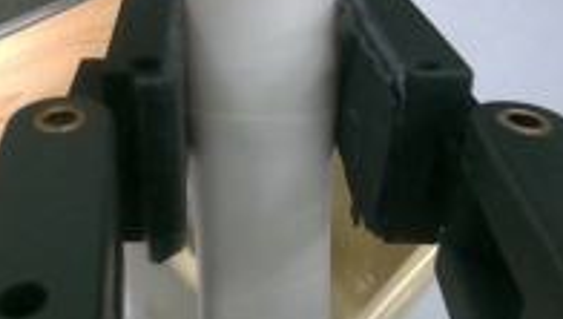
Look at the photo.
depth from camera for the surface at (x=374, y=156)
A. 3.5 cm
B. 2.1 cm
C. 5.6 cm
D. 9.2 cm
D.
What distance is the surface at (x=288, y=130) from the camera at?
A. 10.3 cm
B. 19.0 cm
A.
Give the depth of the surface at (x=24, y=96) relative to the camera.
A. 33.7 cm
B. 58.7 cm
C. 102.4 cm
A.
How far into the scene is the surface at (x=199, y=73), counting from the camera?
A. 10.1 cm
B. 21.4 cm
A.
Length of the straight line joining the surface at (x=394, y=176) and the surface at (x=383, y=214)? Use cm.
0.6 cm
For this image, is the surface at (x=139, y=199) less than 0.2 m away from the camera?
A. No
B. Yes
B.
